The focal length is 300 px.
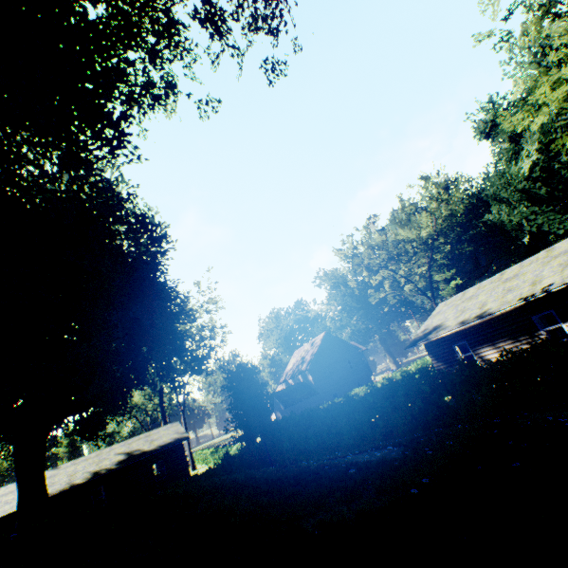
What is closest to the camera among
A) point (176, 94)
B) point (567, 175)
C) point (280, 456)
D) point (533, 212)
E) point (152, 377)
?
point (176, 94)

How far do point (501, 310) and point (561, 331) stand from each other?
12.0m

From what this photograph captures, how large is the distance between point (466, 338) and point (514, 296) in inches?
160

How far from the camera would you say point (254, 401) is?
881 inches

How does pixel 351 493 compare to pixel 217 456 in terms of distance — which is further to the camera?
pixel 217 456

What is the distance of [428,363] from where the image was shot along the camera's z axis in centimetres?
3760

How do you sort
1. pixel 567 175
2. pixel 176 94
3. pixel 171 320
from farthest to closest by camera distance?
pixel 567 175, pixel 171 320, pixel 176 94

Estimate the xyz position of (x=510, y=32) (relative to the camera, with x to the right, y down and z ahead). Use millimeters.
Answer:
(15354, -16993, 20486)

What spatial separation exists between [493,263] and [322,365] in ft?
194

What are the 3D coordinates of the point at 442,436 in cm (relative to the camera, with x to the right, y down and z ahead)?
(267, 258, 504)

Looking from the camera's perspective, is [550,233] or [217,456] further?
[550,233]

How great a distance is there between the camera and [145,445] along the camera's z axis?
101 ft

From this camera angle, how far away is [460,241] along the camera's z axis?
61856mm

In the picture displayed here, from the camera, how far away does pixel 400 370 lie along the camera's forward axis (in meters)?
34.8

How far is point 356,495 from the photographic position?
2.43 meters

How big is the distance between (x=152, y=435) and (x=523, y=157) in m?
62.8

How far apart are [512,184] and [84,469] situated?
64.6 m

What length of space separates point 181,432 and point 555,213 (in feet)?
210

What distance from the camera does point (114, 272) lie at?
1982 centimetres

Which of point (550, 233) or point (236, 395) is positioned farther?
point (550, 233)

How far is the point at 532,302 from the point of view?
15607 millimetres

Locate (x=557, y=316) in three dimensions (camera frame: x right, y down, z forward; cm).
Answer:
(1356, 162, 1481)

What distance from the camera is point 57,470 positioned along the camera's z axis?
29078 mm
